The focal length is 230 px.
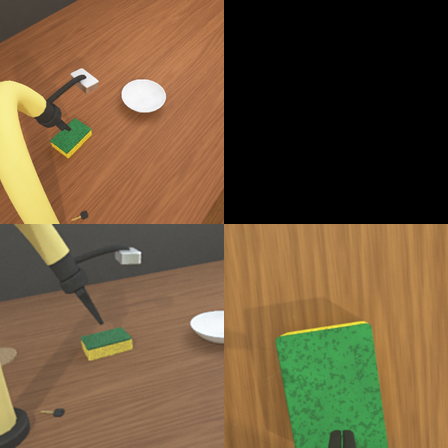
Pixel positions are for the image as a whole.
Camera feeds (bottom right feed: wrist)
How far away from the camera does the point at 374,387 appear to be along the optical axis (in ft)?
0.561

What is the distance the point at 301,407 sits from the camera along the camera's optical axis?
6.83 inches

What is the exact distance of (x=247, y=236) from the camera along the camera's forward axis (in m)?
0.192

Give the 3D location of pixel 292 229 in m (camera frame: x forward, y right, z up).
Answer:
(0.191, -0.035, 0.087)

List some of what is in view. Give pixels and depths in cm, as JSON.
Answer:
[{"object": "sponge", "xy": [333, 390], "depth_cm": 17.2}]

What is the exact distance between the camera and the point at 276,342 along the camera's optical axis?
0.168m

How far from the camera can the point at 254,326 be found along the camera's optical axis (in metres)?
0.200

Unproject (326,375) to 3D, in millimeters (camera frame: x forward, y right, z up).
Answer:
(171, -7, -29)

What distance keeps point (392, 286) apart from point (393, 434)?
13.0 centimetres

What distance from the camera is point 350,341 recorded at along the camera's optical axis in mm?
167

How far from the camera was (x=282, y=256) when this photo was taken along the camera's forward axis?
19.3 cm

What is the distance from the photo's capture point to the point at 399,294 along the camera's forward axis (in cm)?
19.5

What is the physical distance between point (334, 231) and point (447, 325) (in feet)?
0.402
